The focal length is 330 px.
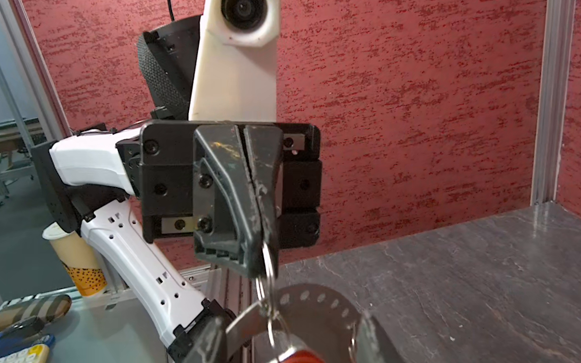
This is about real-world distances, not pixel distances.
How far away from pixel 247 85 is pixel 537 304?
2.042ft

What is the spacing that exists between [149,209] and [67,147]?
310 mm

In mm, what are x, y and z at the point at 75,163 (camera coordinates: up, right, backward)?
(22, -261, -403)

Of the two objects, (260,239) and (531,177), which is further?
(531,177)

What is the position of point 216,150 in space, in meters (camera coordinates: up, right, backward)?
(0.014, -0.034, -0.151)

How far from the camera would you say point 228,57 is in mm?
172

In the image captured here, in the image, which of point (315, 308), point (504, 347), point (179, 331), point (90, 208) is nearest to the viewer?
point (315, 308)

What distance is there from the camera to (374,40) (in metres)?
0.648

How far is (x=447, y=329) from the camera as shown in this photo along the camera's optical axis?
1.849 ft

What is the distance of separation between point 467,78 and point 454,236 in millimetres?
319

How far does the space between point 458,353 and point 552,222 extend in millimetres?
400

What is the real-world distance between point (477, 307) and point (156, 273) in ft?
1.688

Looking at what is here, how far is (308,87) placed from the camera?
67.0cm

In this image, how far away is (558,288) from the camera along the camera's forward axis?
0.592m

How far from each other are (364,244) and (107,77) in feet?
2.166

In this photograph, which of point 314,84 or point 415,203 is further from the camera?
point 415,203

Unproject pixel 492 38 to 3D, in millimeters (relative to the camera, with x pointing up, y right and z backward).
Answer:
(279, 420, -675)

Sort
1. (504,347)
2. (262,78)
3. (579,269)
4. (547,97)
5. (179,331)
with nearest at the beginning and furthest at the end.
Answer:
1. (262,78)
2. (179,331)
3. (504,347)
4. (579,269)
5. (547,97)

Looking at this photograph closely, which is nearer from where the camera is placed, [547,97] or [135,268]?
[135,268]

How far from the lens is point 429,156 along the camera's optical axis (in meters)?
0.766

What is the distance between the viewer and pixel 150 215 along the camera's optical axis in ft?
0.595

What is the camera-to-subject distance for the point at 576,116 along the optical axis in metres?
0.701

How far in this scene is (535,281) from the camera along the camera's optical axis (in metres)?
0.610
